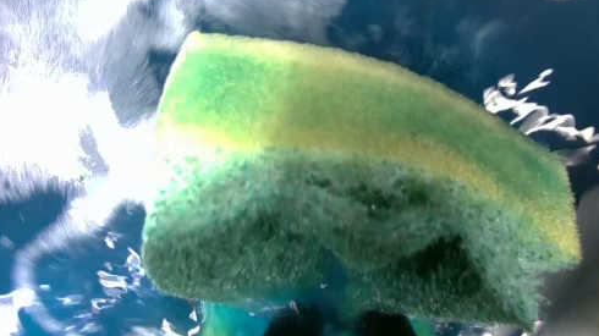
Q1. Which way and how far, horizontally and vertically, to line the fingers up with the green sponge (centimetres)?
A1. 0.3 cm right / 4.0 cm up

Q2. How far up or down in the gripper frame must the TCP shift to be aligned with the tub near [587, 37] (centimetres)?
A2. 5.9 cm up

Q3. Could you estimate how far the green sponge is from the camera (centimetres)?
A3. 5.9 cm

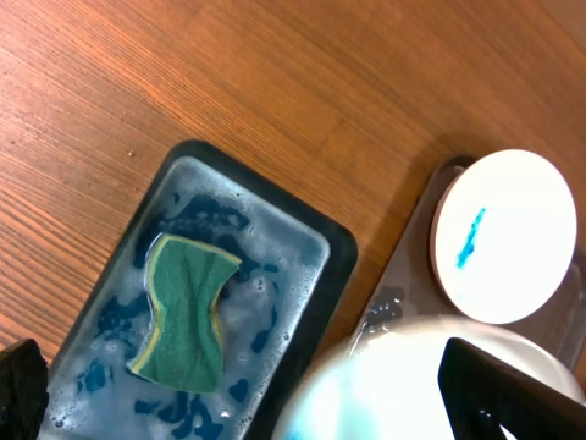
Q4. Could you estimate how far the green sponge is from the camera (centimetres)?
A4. 30.0 cm

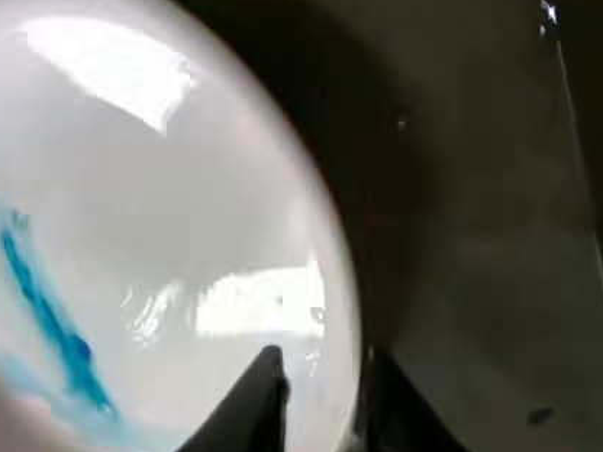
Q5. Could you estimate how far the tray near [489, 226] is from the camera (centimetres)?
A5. 11.8 cm

